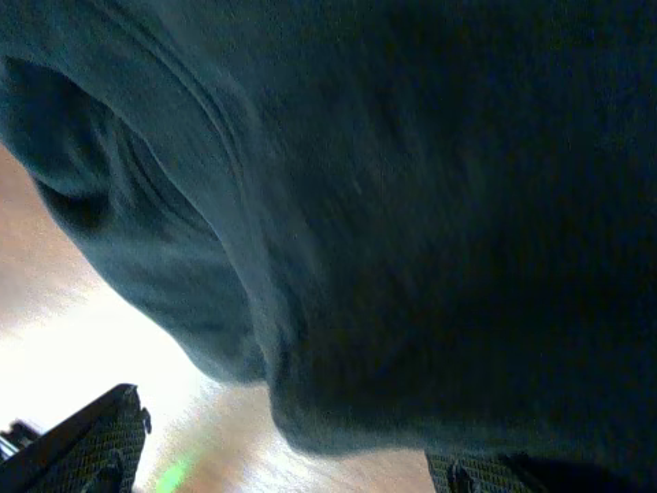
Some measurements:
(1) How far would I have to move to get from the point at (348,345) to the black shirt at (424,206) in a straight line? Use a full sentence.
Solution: The vector from the point at (348,345) to the black shirt at (424,206) has a length of 3.1 centimeters.
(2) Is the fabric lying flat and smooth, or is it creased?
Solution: Creased, with visible folds
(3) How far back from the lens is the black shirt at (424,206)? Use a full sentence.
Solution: The image puts the black shirt at (424,206) at a depth of 8.5 centimeters.
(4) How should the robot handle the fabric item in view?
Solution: It should pinch a raised fold or edge of the cloth and lift it slowly, so that the material does not slip or bunch up.
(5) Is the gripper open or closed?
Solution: The gripper appears to be open, as its two fingers are spread apart at the lower edge of the view.
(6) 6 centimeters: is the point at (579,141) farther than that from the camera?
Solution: yes
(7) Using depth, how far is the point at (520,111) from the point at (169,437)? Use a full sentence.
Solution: The point at (520,111) and the point at (169,437) sit about 30.0 centimeters from each other.
